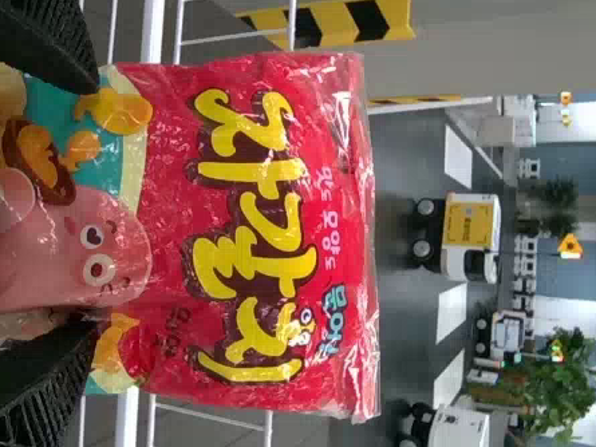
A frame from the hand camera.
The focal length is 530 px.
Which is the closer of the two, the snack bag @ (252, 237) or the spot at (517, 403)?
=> snack bag @ (252, 237)
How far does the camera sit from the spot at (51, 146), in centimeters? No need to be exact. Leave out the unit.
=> 17
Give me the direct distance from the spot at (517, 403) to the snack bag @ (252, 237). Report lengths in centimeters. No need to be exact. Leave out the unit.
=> 781
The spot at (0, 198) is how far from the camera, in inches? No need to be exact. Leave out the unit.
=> 7
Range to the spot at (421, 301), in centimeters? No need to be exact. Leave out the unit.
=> 505
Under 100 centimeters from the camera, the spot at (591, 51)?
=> No
